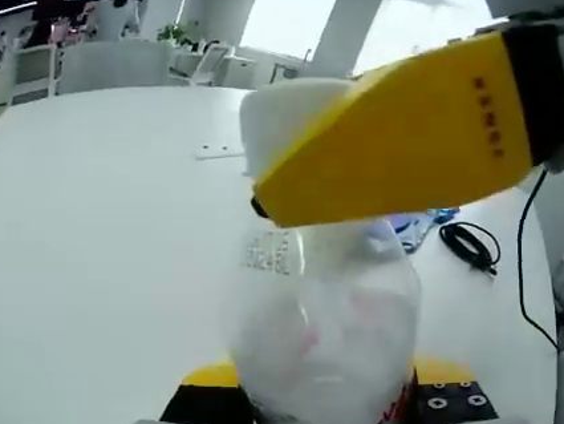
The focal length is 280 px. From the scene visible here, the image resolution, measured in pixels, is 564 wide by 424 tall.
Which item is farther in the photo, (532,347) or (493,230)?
(493,230)

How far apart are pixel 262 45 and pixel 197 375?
4491 mm

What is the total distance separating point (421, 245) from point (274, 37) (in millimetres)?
4138

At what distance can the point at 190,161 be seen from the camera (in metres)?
0.392

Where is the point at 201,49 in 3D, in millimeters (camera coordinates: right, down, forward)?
(-1023, -1906, 2819)

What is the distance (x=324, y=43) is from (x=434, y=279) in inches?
131.42

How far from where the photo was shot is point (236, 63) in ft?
10.018

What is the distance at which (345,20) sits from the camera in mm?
2601

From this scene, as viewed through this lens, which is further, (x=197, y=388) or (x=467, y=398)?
(x=197, y=388)

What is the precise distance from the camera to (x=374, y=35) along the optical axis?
8.073 ft

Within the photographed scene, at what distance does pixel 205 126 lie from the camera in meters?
0.536

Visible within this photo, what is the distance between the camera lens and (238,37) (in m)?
4.082

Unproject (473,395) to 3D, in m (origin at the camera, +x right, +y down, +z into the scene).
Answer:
(0.059, 0.058, 0.059)

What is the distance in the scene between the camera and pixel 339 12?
2.634 meters

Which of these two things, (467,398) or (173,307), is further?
(173,307)

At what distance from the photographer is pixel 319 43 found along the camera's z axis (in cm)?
292.5

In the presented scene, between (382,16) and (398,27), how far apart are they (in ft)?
0.796

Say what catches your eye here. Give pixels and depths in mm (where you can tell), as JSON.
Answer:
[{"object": "bottle", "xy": [324, 380], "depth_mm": 63}, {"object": "counter", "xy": [69, 254]}]
